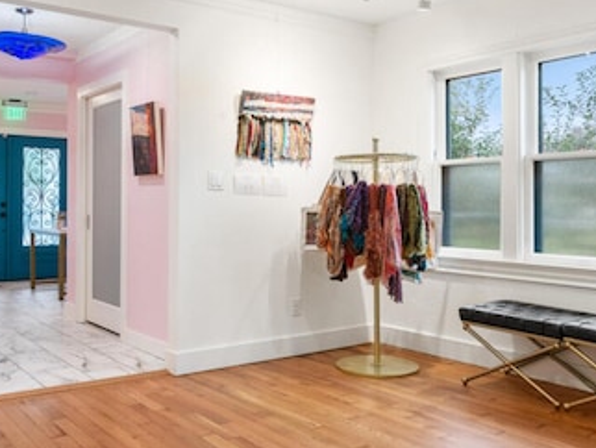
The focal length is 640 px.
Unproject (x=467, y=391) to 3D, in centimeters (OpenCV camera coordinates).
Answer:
(100, 100, 397)

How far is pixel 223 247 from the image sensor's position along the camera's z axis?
14.6ft

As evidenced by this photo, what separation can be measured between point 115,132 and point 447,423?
3635 millimetres

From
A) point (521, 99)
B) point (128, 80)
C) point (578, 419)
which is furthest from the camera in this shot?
point (128, 80)

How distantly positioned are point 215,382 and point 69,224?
9.35 ft

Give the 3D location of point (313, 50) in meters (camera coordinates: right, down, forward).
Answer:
(0.11, -1.33, 4.95)

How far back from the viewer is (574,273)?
410cm

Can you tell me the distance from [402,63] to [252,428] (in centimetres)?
312

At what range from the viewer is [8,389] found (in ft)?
12.2

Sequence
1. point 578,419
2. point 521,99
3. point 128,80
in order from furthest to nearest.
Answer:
point 128,80 > point 521,99 > point 578,419

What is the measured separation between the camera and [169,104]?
170 inches

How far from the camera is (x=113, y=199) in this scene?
548cm

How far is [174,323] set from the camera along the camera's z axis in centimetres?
422

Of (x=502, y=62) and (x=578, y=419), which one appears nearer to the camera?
(x=578, y=419)

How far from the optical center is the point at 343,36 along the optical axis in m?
5.12

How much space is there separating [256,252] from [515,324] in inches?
69.9

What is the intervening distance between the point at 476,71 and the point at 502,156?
688 millimetres

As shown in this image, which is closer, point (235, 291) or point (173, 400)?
point (173, 400)

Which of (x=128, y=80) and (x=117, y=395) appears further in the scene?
(x=128, y=80)

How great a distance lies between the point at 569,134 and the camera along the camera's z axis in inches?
168

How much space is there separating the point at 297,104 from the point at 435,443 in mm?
2642

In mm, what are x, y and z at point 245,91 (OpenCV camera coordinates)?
(-383, -941, 4529)

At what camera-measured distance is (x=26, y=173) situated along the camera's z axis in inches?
354
